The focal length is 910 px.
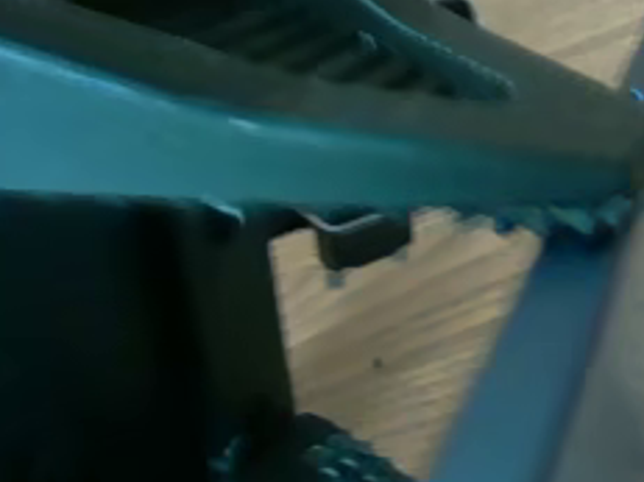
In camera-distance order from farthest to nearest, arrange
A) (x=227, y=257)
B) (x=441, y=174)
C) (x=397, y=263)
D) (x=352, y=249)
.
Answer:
(x=397, y=263)
(x=352, y=249)
(x=227, y=257)
(x=441, y=174)

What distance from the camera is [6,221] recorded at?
4.67 inches

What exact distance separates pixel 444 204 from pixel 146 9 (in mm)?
42

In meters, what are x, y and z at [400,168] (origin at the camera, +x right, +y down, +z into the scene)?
(0.007, -0.006, 0.074)

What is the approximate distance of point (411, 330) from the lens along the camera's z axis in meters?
0.344

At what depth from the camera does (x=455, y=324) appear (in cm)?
32.9

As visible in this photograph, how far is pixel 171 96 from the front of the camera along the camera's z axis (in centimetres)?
7.6

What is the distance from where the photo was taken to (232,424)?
0.159 metres

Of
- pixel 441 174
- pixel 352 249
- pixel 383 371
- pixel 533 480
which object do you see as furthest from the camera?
pixel 383 371

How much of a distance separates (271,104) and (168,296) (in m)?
0.074

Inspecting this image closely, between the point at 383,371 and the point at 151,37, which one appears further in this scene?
the point at 383,371

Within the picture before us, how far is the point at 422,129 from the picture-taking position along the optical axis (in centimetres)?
7.5

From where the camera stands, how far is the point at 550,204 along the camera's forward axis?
0.074m

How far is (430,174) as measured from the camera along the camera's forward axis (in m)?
0.074

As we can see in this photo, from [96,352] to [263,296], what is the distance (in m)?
0.034

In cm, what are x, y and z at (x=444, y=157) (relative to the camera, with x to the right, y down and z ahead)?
(1.0, -0.7, 7.3)

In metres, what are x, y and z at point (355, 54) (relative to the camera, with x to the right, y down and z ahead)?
(0.004, -0.019, 0.094)

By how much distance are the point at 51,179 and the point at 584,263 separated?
4.5cm

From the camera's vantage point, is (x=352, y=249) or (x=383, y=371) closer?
(x=352, y=249)

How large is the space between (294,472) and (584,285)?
0.105 meters

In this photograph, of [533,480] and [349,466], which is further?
[349,466]

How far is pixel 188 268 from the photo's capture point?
0.143 meters

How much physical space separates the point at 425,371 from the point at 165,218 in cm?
20.1
